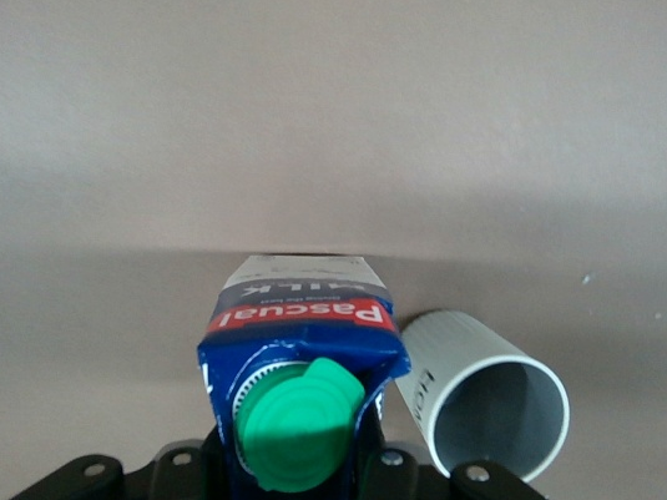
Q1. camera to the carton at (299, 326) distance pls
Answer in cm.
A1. I'd say 13.2 cm.

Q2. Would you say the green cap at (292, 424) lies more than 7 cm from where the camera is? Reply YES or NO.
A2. YES

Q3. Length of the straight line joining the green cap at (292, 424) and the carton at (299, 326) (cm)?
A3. Around 2.6 cm, point to point.

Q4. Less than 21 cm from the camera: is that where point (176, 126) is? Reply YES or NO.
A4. NO

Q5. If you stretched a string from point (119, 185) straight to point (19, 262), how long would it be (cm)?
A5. Around 8.1 cm, point to point.

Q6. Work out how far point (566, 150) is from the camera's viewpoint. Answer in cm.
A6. 33.4 cm from the camera.

